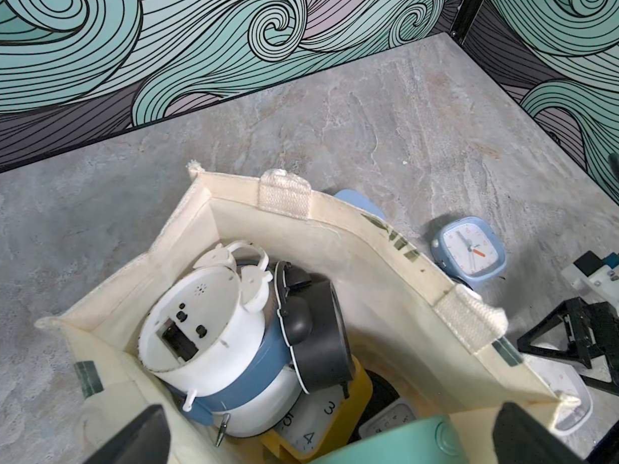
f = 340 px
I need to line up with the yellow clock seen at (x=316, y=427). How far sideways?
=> 1.4 centimetres left
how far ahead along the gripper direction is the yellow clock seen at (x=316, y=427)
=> 13.6 centimetres
